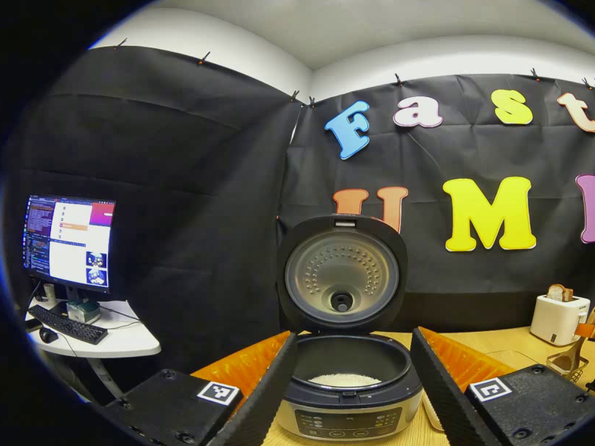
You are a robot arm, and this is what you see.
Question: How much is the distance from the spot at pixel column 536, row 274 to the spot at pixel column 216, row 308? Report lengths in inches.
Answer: 47.4

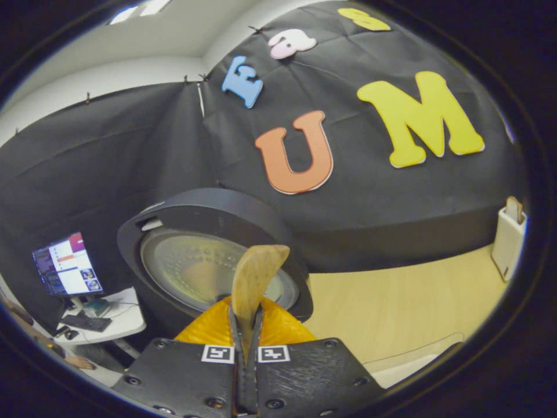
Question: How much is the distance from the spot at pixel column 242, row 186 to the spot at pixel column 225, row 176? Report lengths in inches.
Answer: 5.2

